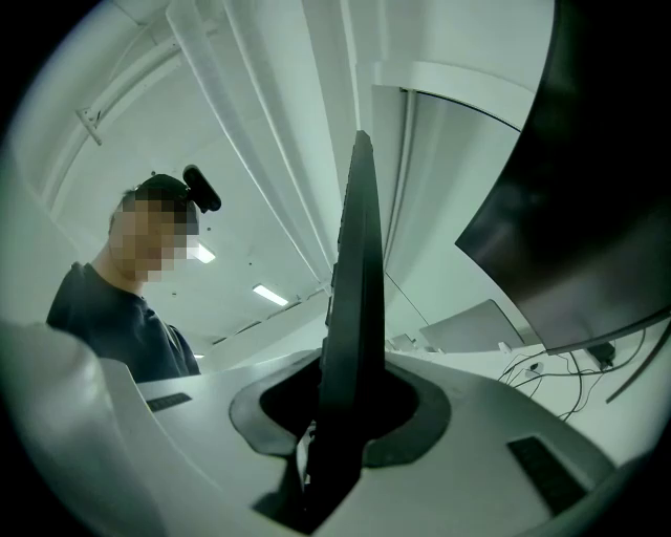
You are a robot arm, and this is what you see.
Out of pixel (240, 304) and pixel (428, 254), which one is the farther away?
pixel (240, 304)
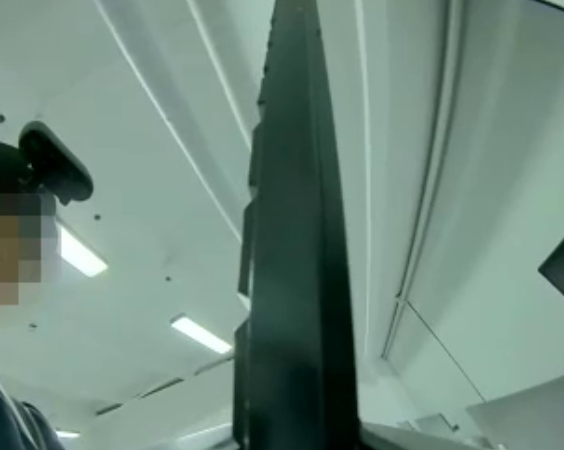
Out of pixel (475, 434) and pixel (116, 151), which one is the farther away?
pixel (116, 151)
